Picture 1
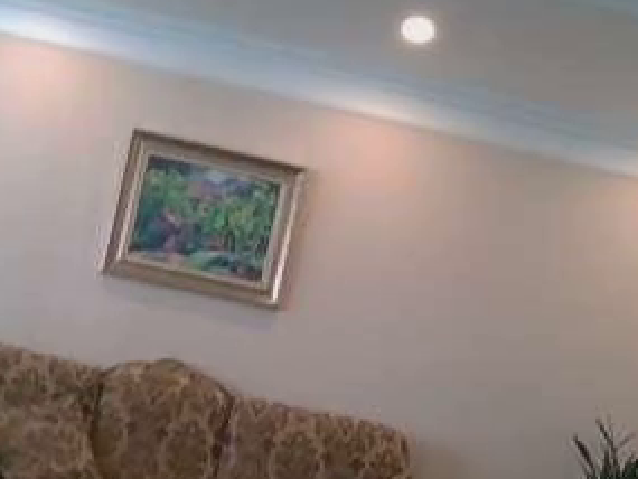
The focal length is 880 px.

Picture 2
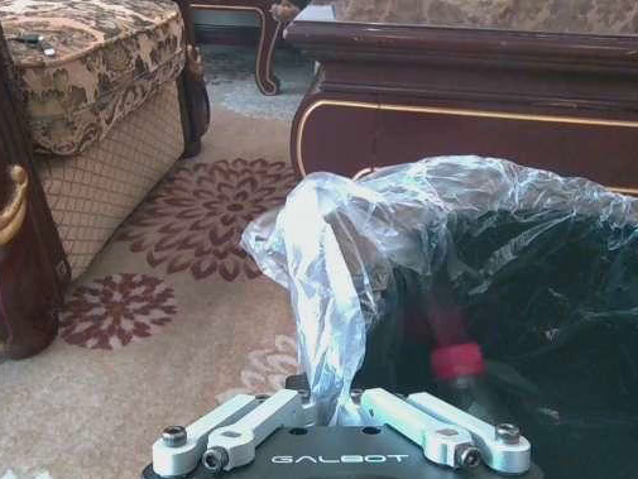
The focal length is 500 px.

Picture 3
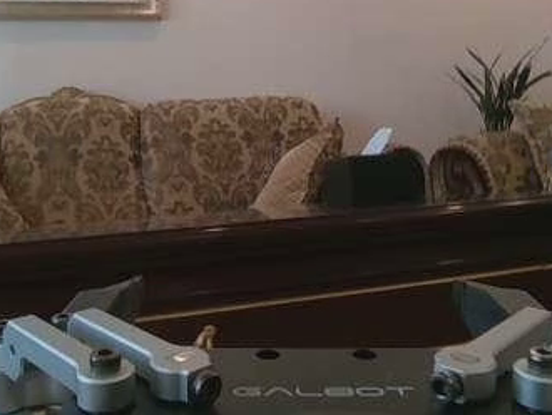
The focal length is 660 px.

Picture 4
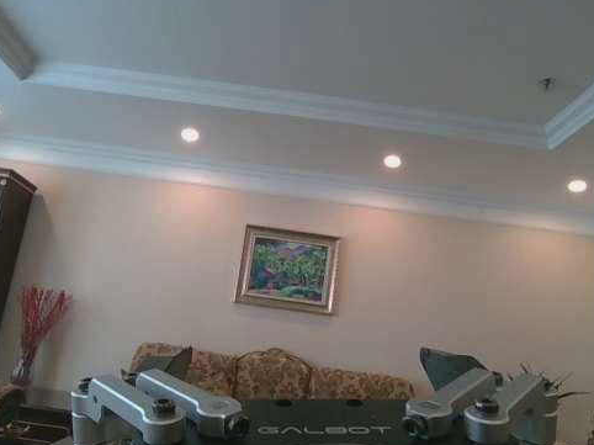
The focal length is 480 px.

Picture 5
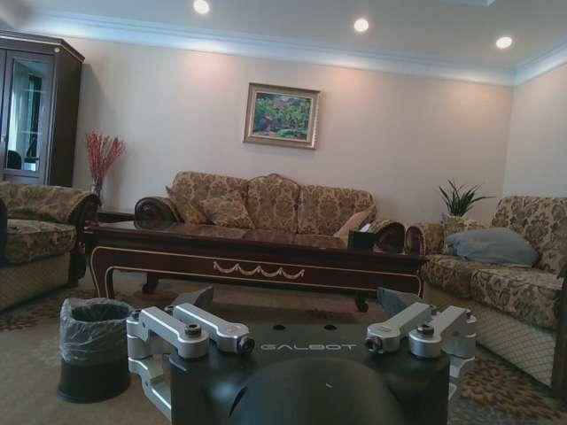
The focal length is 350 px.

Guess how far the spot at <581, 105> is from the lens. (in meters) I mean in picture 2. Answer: 0.66 m.
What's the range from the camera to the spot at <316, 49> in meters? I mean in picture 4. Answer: 2.72 m.
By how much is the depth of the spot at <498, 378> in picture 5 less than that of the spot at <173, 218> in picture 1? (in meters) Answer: 2.31 m.
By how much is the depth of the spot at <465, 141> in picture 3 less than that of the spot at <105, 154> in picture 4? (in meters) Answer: 2.12 m.
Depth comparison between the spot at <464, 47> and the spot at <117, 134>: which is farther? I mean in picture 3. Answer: The spot at <464, 47>.
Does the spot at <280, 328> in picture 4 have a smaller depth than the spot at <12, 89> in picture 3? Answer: Nope.
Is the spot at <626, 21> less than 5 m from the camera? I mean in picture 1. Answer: Yep.
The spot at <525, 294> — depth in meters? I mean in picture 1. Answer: 4.16 m.
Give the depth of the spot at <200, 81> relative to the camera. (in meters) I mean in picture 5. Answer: 3.78 m.
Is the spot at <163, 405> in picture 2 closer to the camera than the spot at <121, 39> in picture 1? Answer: Yep.
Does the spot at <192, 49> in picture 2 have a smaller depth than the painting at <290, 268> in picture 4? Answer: Yep.
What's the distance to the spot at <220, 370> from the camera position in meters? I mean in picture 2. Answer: 0.81 m.
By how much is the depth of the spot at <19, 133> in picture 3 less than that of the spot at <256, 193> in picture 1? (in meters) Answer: 1.51 m.
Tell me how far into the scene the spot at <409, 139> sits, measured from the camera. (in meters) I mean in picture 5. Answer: 3.90 m.
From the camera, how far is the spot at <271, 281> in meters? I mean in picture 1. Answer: 3.92 m.
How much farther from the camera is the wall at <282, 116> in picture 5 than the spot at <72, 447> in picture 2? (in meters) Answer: 3.14 m.
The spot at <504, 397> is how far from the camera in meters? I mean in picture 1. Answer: 4.06 m.
